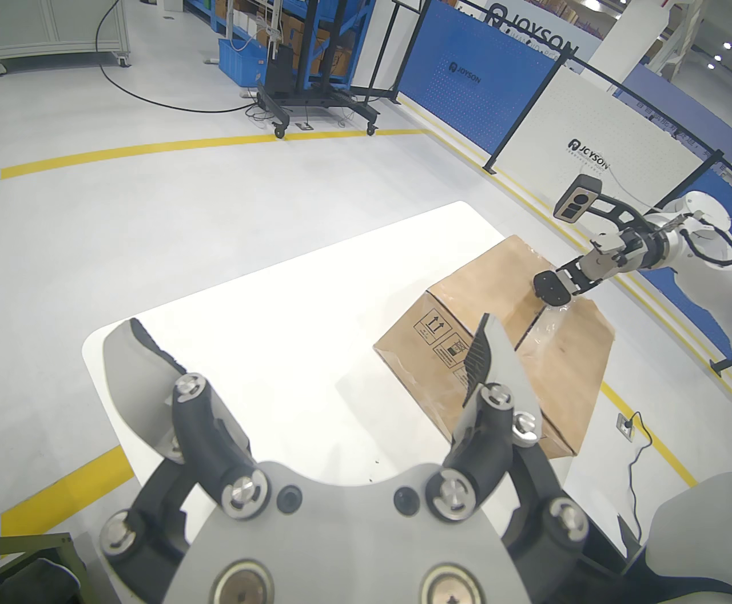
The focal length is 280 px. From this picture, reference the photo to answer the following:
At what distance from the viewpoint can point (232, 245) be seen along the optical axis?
1.25 m

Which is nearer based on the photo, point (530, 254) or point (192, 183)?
point (530, 254)

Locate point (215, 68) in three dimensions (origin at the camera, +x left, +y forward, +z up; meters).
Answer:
(1.198, 2.302, 2.131)

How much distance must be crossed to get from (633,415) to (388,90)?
12.512 feet

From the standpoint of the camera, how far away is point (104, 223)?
3.633 feet

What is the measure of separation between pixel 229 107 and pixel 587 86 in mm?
2885

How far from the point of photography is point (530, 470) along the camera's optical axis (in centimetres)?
7.2

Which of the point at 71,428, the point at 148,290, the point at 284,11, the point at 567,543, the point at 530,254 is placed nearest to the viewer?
the point at 567,543

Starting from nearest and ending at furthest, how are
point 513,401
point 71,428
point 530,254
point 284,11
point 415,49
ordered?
point 513,401
point 530,254
point 71,428
point 284,11
point 415,49

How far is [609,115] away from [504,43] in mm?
1145

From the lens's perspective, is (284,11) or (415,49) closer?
(284,11)

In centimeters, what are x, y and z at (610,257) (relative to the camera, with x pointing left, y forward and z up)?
(-35.1, 34.8, 6.7)

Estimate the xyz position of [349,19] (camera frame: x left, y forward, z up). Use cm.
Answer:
(-0.3, 223.4, 251.8)

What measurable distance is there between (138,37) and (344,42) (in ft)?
6.37

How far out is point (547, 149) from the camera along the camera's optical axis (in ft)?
8.08

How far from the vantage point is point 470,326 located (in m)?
0.32

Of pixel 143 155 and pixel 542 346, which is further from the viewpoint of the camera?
pixel 143 155

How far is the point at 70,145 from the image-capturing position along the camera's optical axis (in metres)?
1.28

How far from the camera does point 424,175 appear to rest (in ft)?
7.65

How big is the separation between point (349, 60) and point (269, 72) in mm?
1184

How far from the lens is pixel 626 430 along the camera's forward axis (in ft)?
4.50

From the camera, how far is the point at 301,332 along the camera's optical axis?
1.401ft

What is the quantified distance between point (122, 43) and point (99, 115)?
908 mm
